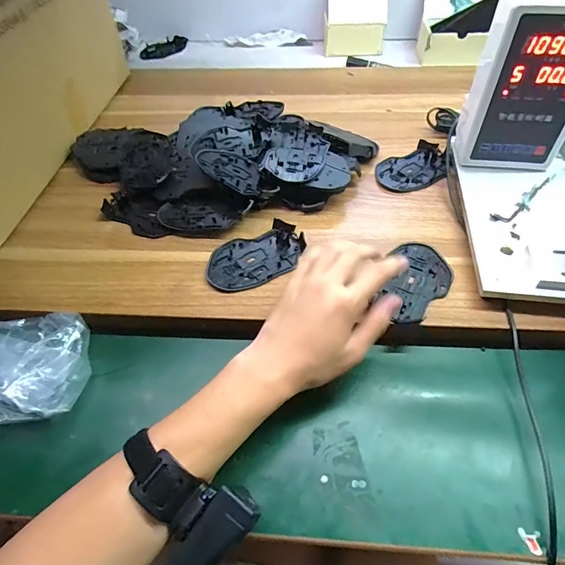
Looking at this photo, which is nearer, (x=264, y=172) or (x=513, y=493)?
(x=513, y=493)

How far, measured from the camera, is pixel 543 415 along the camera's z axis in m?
0.349

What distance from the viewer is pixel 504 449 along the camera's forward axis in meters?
0.336

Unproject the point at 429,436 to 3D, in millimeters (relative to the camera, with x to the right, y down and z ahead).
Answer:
(130, 136, 347)

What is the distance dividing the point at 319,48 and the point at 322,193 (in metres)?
0.631

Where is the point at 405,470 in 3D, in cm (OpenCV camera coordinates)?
(10.4, 15.9, 33.3)

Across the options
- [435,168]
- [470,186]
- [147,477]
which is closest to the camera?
[147,477]

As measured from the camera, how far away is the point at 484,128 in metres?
0.467

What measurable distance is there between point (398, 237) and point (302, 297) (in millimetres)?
182

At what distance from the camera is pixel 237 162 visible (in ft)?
1.694

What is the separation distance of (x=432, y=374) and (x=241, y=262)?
230 millimetres

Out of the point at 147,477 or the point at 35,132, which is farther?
the point at 35,132

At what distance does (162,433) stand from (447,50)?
86.4cm

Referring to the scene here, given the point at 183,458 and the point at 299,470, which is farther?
the point at 299,470

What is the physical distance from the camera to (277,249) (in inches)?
17.90

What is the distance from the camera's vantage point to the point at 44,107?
57.6cm

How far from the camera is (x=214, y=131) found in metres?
0.561

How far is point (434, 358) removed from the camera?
0.397 m

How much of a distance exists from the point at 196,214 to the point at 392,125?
1.177ft

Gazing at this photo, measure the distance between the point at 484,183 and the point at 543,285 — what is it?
16.9 centimetres

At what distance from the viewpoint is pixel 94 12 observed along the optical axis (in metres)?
0.639

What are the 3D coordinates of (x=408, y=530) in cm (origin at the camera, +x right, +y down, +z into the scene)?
(9.9, 19.5, 30.9)

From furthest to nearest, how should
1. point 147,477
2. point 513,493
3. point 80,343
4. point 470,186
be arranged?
point 470,186
point 80,343
point 513,493
point 147,477
